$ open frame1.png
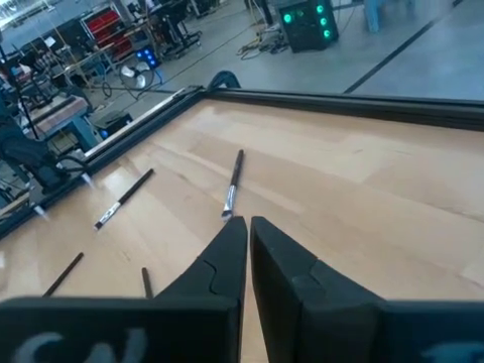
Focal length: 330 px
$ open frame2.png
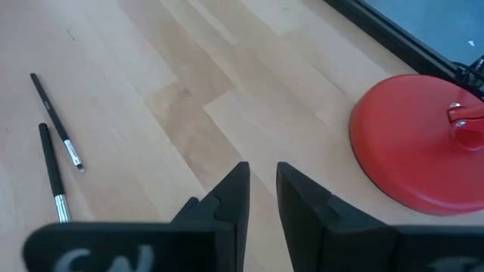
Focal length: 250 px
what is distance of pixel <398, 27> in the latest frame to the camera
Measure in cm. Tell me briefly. Roughly 31.2 centimetres from the viewpoint.
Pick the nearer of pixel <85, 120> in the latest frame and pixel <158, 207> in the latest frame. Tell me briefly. The nearer one is pixel <158, 207> in the latest frame.
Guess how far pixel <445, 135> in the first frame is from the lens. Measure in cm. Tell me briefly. 32.4 centimetres or so.
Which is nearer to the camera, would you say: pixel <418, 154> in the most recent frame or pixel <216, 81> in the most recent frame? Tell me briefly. The nearer one is pixel <418, 154> in the most recent frame.
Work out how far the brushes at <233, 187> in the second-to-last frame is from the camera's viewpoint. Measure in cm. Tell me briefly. Approximately 39.9 centimetres.
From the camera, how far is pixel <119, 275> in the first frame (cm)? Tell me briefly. 35.6 centimetres, roughly.
